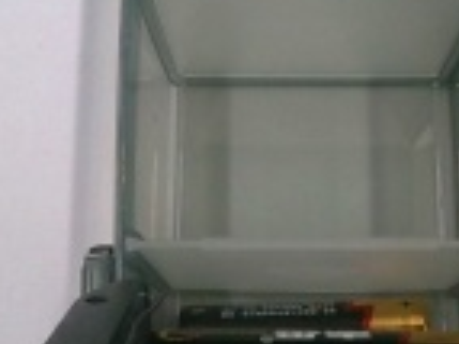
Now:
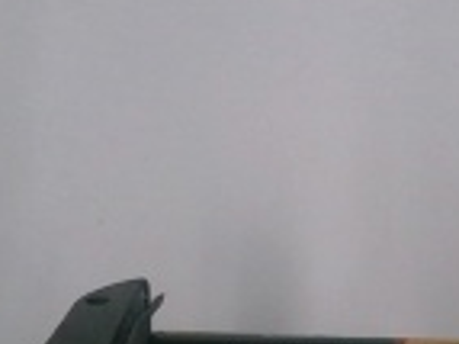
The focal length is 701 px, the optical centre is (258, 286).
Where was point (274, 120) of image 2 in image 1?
out of view
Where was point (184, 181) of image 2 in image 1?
out of view
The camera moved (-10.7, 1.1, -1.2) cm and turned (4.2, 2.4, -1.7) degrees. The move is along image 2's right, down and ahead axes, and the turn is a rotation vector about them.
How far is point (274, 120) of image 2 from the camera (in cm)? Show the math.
In image 1: out of view, so can't triangulate
Estimated depth ~ 17.2 cm
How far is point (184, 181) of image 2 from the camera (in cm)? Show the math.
In image 1: out of view, so can't triangulate
Estimated depth ~ 16.8 cm
